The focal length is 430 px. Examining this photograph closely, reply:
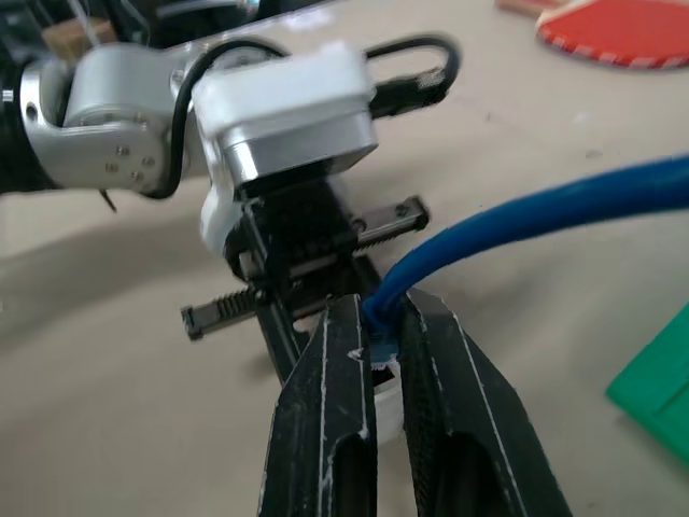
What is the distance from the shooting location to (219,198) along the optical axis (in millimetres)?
155

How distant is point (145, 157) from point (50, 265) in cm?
11.5

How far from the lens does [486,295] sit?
0.197 metres

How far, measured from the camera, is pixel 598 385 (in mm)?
160

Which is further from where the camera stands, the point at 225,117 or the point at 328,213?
the point at 328,213

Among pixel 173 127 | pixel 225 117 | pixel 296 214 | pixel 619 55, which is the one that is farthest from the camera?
pixel 619 55

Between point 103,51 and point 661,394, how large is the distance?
0.268m

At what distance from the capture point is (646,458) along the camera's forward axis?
0.463 ft

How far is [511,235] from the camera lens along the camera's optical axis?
6.2cm

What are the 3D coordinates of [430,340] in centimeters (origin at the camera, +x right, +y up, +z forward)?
(1.6, -1.4, 7.2)

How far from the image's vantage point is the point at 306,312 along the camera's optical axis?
161 millimetres

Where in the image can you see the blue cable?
(538, 210)

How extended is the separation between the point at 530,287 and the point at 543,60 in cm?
25.6

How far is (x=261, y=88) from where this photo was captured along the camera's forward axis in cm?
11.2

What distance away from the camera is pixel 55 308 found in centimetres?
23.0

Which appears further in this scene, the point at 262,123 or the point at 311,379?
the point at 262,123

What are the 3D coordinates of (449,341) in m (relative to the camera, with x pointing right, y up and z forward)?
(0.019, -0.014, 0.072)

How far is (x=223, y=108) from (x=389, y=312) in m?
0.070
